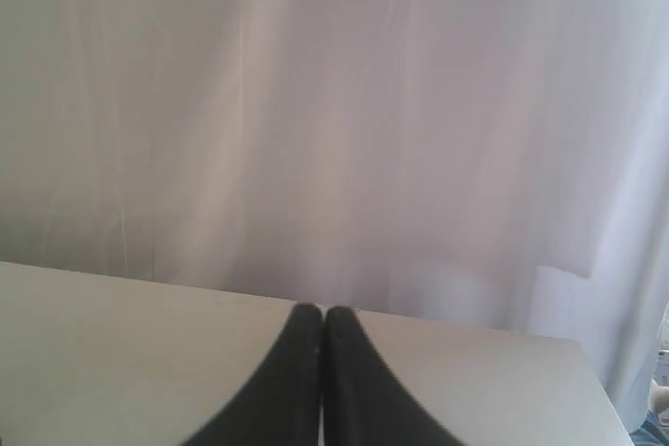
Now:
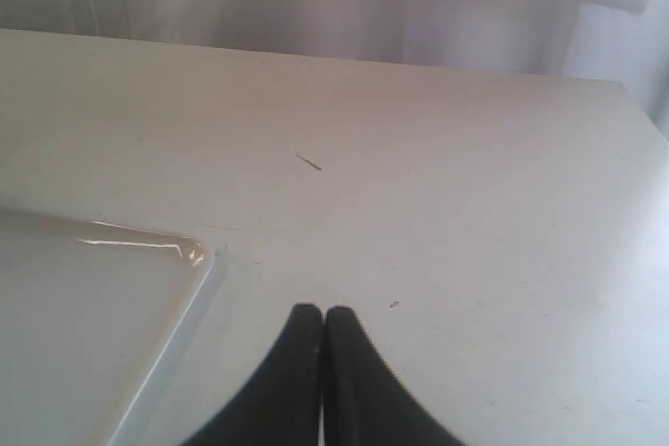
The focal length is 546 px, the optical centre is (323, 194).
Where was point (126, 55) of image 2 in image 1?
[149, 293]
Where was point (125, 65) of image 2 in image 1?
[148, 305]
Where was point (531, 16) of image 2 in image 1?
[495, 274]
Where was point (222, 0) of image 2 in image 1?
[236, 248]
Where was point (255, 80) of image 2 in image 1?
[260, 325]
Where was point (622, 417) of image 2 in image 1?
out of view
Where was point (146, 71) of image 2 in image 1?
[166, 312]
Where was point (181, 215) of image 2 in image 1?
out of view
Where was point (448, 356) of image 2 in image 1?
out of view
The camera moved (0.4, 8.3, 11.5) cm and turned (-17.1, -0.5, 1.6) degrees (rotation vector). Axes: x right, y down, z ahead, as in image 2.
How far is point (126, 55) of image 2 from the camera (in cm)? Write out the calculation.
Same point in image 1: (149, 293)
Lens distortion: small
With the camera's turn undone = (149, 293) rotated by (17.1, 0.5, -1.6) degrees = (157, 133)
Parallax in y = 133 − 55 = 78 px
Pixels from centre = 133 − 194 = -61 px
Depth = (focal length × move down − pixels from centre × move ahead) ÷ parallax = (546 × 8.3 − (-61) × 11.5) ÷ 78 = (4531.8 − (-701.5)) ÷ 78 = 5233.3 ÷ 78 = 67.1 cm
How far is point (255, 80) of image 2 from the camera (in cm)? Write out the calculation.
Same point in image 1: (260, 325)
Lens distortion: small
With the camera's turn undone = (260, 325) rotated by (17.1, 0.5, -1.6) degrees = (268, 161)
Parallax in y = 161 − 80 = 81 px
Pixels from centre = 161 − 194 = -33 px
Depth = (focal length × move down − pixels from centre × move ahead) ÷ parallax = (546 × 8.3 − (-33) × 11.5) ÷ 81 = (4531.8 − (-379.5)) ÷ 81 = 4911.3 ÷ 81 = 60.6 cm
